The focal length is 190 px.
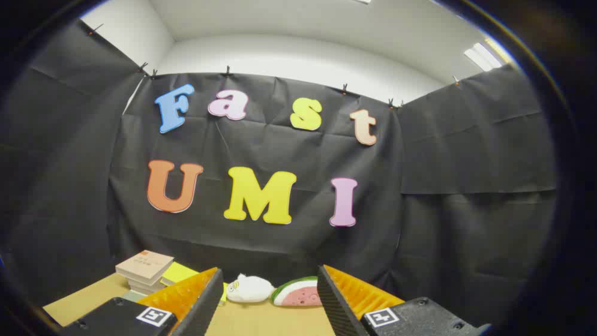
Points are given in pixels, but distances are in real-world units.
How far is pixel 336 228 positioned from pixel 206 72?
1430 millimetres

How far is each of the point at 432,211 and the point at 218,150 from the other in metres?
1.262

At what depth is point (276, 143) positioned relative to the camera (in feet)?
3.386

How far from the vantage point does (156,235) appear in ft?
2.461

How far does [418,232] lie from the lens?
93.6cm

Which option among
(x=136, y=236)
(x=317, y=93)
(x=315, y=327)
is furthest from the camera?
(x=317, y=93)

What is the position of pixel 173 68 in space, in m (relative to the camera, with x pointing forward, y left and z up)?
(1.054, 0.900, 0.939)

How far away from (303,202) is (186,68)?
1366 millimetres

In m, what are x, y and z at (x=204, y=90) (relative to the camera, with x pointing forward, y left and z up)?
(1.026, 0.565, 0.583)

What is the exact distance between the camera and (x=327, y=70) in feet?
4.164

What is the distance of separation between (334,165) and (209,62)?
1221 millimetres

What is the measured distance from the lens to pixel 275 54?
1.227 metres

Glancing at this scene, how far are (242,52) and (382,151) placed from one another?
1.302 metres

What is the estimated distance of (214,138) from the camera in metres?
0.966

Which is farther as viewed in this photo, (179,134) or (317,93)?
(317,93)

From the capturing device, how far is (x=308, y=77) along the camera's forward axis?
121.0 centimetres

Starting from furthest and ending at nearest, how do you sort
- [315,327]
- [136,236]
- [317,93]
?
[317,93] → [136,236] → [315,327]

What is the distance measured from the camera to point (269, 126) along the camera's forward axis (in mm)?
1049

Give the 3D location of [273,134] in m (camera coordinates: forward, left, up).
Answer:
(1.043, 0.130, 0.215)

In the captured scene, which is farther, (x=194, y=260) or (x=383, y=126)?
(x=383, y=126)

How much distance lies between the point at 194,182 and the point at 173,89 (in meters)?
0.768

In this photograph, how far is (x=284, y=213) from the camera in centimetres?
95.3
